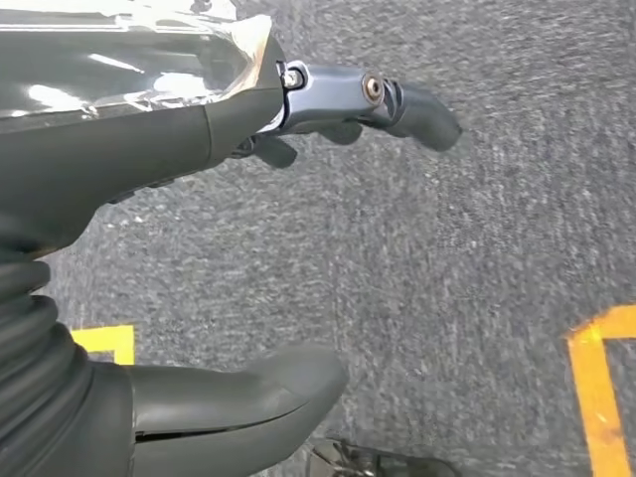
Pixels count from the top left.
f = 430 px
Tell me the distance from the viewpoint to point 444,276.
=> Around 37.0 centimeters.
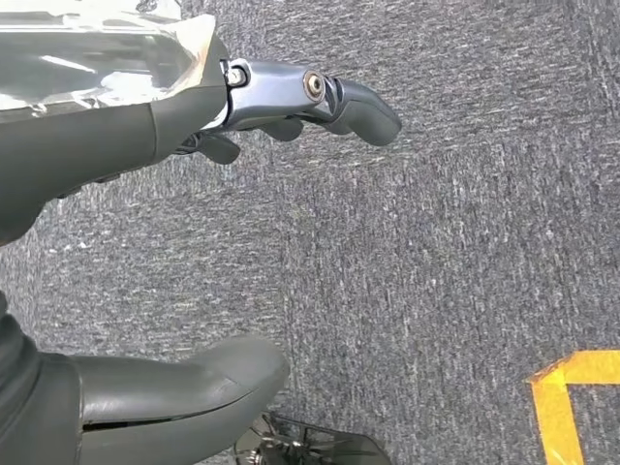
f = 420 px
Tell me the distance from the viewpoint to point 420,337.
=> Around 36.8 centimeters.
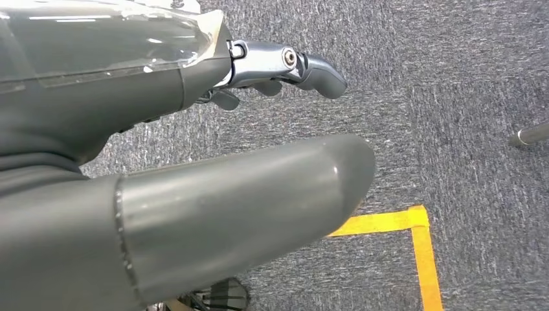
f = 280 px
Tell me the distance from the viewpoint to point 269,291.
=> Around 40.0 centimeters.
